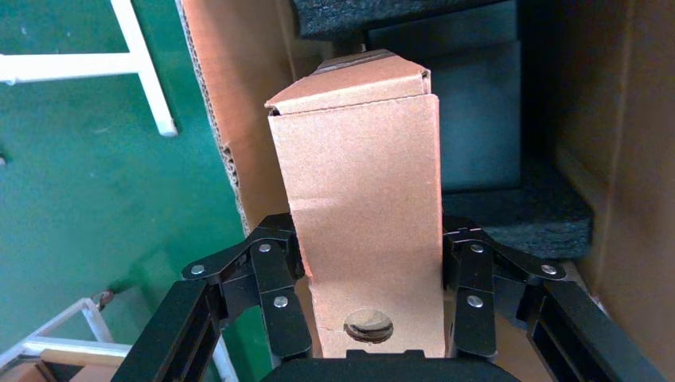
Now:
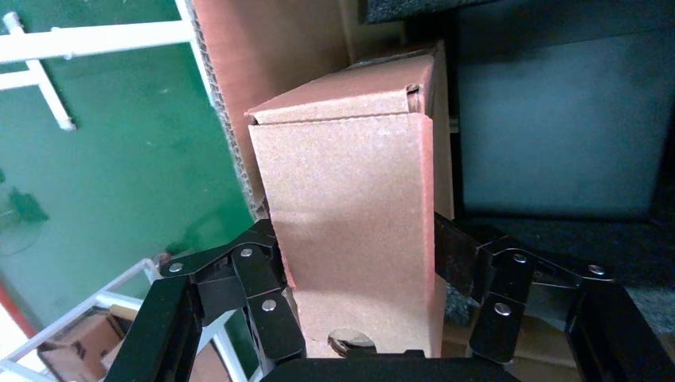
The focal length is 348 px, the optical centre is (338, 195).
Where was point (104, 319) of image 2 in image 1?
[33, 367]
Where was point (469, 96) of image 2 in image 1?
hidden
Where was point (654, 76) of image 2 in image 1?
[504, 79]
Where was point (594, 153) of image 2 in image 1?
[477, 138]
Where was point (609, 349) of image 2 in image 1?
on the gripper
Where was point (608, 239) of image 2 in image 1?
[495, 201]
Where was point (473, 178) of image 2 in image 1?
hidden
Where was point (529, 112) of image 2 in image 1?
hidden
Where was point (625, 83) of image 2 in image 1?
[487, 84]
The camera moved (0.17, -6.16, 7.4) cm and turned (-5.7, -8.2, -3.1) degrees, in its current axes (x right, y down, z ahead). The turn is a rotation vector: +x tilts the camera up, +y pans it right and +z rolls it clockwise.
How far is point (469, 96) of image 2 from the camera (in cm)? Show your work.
In image 1: hidden, so can't triangulate
Depth by eye ≈ 32.2 cm
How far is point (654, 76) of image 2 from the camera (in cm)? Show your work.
In image 1: (504, 79)
Lens distortion: small
With the camera's turn undone = (504, 79) rotated by (5.7, 8.2, 3.1) degrees = (587, 39)
Shift in x = 587 - 654 = -67 px
Pixels from centre = 587 - 338 = 249 px
Depth = (focal length × move right - pixels from centre × move ahead) / shift = (348 × 0.17 - 249 × 7.4) / (-67) = (59.16 - 1842.6) / (-67) = -1783.44 / (-67) = 26.6 cm
